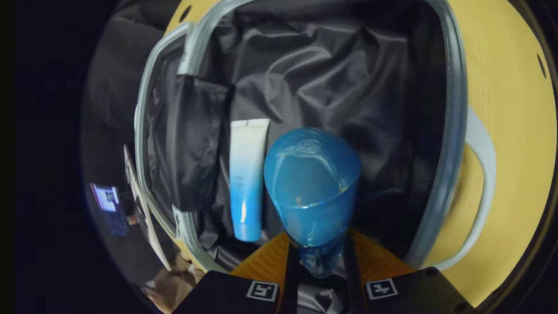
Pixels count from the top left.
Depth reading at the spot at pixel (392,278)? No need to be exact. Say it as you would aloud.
six centimetres
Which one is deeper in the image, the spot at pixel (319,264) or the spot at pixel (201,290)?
the spot at pixel (319,264)
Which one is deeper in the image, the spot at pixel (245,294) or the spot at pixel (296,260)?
the spot at pixel (296,260)
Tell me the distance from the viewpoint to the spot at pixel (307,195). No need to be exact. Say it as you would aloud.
eight centimetres
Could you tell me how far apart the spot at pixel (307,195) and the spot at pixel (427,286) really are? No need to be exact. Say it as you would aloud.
seven centimetres
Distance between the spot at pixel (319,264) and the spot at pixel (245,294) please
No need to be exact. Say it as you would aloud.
six centimetres
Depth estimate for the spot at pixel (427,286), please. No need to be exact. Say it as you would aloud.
five centimetres
